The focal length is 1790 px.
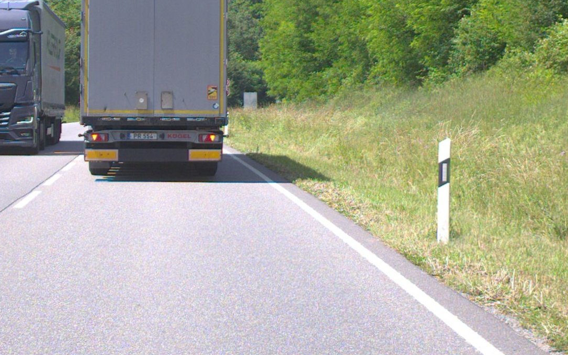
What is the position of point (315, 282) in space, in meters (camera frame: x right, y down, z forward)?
(0.25, 0.85, 14.66)

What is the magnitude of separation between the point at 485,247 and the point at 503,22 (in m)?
36.2

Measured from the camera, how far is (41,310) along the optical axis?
1261cm

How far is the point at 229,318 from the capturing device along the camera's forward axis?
12.3 metres

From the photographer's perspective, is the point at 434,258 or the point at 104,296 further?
the point at 434,258

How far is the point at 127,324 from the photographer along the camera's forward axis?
12.0 m

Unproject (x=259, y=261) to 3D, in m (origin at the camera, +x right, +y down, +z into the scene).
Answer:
(-0.23, 0.77, 16.46)

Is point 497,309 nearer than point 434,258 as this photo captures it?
Yes

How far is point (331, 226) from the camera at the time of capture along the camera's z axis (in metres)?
21.0

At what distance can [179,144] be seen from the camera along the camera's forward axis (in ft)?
109

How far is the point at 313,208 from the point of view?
79.8 feet

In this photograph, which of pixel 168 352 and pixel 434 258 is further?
pixel 434 258

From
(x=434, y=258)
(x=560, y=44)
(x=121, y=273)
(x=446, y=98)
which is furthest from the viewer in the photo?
(x=446, y=98)

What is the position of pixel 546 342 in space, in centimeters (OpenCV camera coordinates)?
(164, 103, 1134)

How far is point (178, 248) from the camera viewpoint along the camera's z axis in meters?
17.7

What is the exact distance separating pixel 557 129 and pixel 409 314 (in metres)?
21.7

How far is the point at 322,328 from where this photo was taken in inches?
468

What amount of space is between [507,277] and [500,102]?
31389 mm

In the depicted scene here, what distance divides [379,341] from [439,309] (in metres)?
1.93

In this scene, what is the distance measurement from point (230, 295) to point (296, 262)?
3150 millimetres

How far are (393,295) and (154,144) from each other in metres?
18.0

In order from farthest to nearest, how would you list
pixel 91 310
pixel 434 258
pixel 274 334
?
pixel 434 258
pixel 91 310
pixel 274 334

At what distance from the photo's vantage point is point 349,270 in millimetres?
15725
